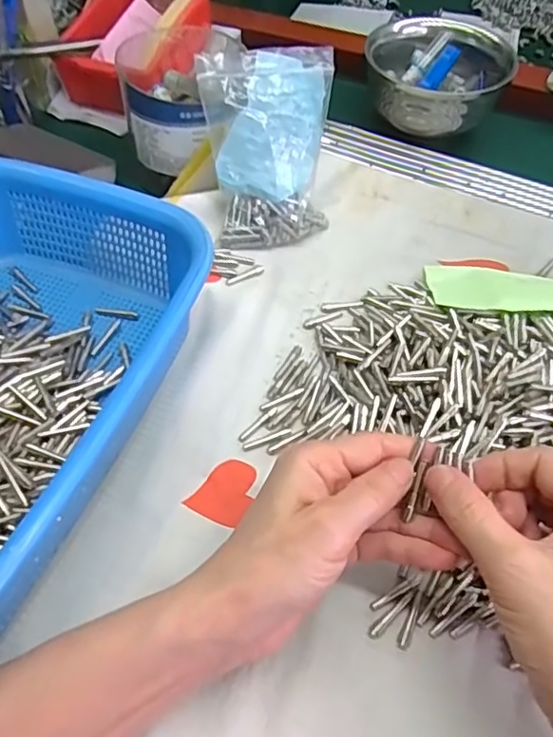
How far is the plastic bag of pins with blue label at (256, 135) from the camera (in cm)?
41.9
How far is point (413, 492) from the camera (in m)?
0.26
